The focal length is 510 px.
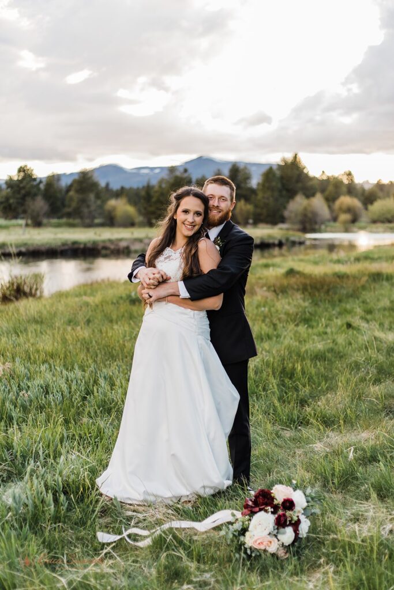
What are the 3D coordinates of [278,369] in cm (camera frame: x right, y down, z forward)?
(103, 94, 643)

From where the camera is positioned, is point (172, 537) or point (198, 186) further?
point (198, 186)

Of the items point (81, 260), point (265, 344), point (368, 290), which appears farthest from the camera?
point (81, 260)

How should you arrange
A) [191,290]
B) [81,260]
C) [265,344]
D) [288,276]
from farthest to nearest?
[81,260], [288,276], [265,344], [191,290]

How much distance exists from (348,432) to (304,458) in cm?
79

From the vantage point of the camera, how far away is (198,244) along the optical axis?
3.66 metres

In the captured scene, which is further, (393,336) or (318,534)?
(393,336)

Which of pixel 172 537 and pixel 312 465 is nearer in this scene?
pixel 172 537

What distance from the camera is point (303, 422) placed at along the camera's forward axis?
5.17 m

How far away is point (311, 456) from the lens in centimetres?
423

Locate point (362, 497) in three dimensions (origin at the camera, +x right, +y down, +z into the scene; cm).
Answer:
(115, 141, 354)

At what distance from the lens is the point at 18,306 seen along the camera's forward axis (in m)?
12.1

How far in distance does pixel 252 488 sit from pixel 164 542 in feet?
3.32

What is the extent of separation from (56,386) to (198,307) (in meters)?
2.59

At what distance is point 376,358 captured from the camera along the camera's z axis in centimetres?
683

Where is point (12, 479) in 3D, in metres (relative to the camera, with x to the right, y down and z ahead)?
(-1.39, 1.39, 3.84)

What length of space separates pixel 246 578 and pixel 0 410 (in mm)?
3193

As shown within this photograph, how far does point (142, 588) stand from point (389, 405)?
3654 millimetres

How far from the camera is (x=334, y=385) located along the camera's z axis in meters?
6.06

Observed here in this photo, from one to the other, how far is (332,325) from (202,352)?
19.6 feet

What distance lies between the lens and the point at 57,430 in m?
4.37

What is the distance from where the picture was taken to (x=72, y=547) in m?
3.07

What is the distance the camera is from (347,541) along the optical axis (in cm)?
286
